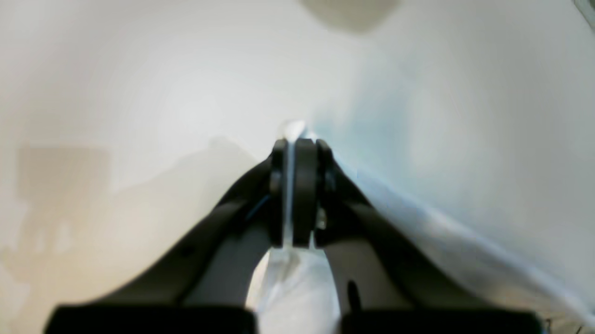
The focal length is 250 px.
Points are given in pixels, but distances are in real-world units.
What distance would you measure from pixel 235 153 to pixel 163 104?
0.192ft

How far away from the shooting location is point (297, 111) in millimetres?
195

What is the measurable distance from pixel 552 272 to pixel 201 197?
0.32 metres

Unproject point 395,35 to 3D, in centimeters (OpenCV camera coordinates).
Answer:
(8.2, -11.9, 22.2)

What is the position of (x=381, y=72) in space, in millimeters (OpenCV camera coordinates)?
(67, -84, 216)

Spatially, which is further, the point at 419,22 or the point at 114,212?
the point at 419,22

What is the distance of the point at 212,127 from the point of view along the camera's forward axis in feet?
0.59

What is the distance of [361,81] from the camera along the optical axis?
0.21 meters

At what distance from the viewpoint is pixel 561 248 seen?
243 mm

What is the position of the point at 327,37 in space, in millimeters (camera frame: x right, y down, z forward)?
(20, -108, 205)

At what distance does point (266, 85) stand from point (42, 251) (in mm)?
177

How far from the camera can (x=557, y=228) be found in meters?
0.25

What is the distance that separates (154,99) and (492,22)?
1.042 feet

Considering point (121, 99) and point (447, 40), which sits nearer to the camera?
point (121, 99)

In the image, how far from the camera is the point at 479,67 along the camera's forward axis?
9.51 inches

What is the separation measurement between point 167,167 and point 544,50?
0.38 metres

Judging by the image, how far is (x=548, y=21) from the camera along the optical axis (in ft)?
0.88

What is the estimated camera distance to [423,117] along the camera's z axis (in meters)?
0.22

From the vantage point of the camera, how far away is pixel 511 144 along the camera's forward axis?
243 millimetres

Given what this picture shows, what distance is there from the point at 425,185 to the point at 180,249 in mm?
205
